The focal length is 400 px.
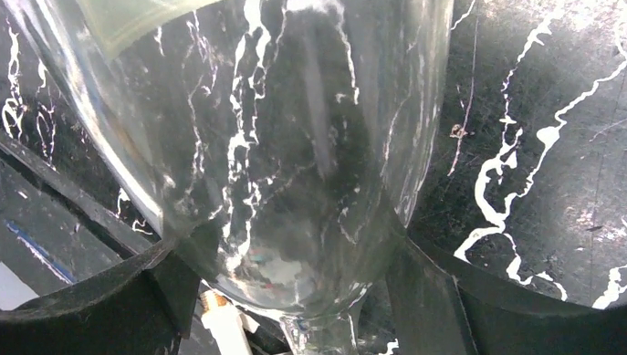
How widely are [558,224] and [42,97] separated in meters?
0.34

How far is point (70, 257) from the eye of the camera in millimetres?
336

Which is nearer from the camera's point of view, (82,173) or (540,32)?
(540,32)

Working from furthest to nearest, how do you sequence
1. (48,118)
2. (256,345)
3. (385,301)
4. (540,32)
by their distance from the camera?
1. (48,118)
2. (256,345)
3. (385,301)
4. (540,32)

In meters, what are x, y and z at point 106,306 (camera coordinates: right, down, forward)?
(-0.038, 0.023, 0.070)

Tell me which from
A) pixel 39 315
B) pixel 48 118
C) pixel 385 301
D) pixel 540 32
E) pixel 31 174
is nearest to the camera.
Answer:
pixel 39 315

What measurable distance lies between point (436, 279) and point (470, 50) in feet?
0.34

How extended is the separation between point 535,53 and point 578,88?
19mm

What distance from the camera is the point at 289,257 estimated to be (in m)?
0.08

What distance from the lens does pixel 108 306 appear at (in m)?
0.07

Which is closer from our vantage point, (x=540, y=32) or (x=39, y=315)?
(x=39, y=315)

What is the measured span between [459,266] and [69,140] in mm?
291

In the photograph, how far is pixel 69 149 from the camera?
28.9 cm

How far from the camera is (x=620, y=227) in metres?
0.15

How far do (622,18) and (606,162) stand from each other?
49 mm

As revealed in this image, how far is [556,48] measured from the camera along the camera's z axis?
142 mm

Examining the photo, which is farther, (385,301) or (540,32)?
(385,301)

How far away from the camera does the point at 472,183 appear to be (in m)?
0.17

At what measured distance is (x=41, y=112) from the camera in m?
0.29

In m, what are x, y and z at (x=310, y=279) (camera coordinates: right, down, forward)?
(-0.001, 0.020, 0.078)

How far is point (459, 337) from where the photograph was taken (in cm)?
7.7

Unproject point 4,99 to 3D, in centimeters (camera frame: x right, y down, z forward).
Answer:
(-25.3, -6.4, 31.0)
